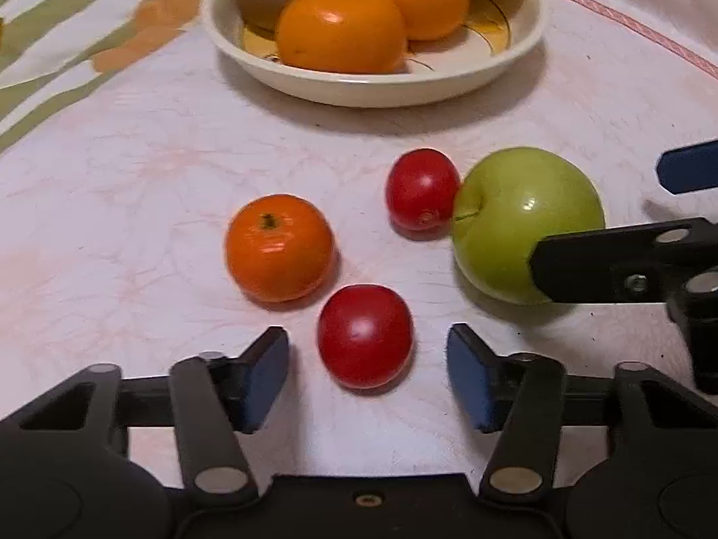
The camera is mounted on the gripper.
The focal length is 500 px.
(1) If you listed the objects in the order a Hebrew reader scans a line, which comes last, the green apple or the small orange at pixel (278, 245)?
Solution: the small orange
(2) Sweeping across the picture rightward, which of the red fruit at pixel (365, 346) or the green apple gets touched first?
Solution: the red fruit
